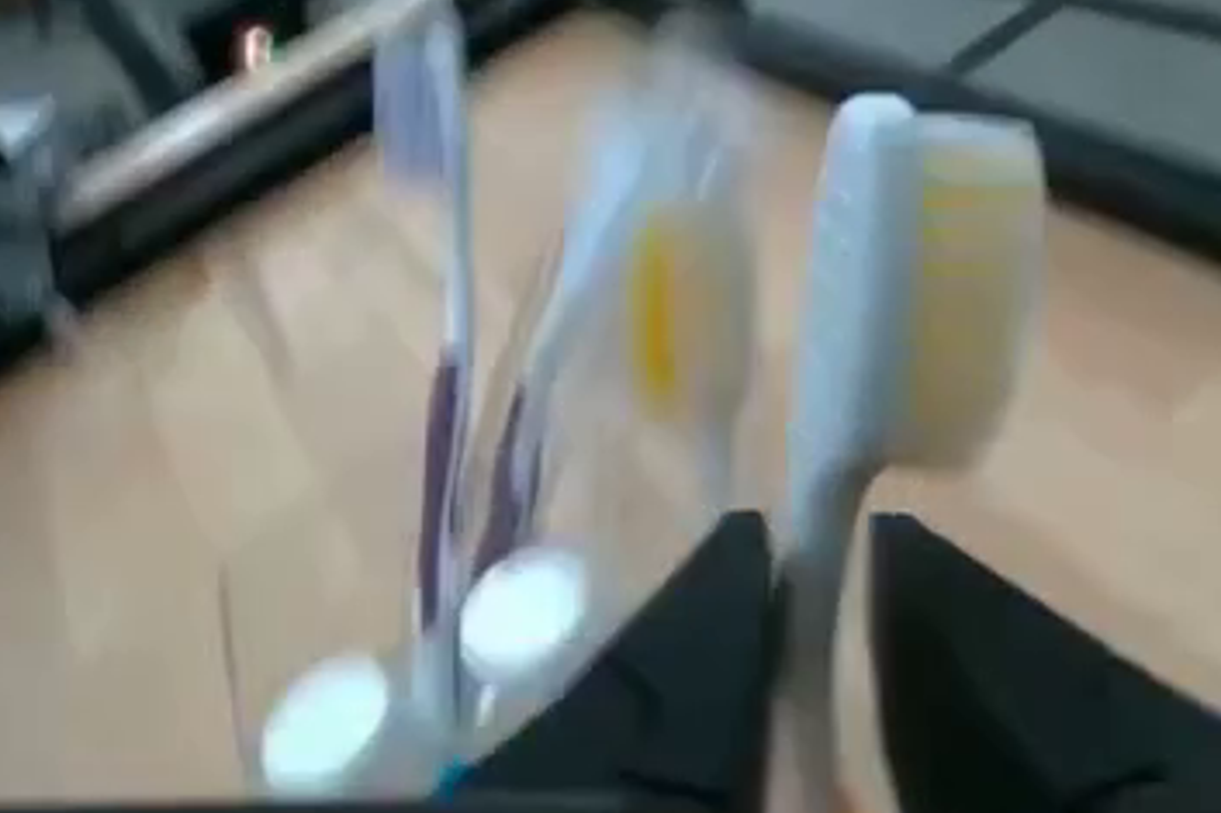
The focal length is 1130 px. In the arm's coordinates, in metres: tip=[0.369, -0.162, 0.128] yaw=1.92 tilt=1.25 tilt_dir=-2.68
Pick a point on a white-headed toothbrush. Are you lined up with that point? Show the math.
White-headed toothbrush: at (876, 309)
Where the gripper would land, going straight down: (834, 563)
Gap right in the picture ≈ 0.011 m
Gap up in the picture ≈ 0.000 m
Picture right, in the arm's axes = (cos(yaw), sin(yaw)) = (cos(1.92), sin(1.92)) = (-0.342, 0.940)
Picture up, in the arm's axes = (-sin(yaw), cos(yaw)) = (-0.940, -0.342)
Move = gap right × picture right + gap up × picture up = 0.011 × (-0.342, 0.940) + 0.000 × (-0.940, -0.342) = (-0.004, 0.010) m
New position = tip + move = (0.369, -0.162) + (-0.004, 0.010) = (0.365, -0.152) m
Length of the move = √((-0.004)² + 0.010²) = 0.011 m
Lined up (within 0.02 m)? 0.011 < 0.02, so yes
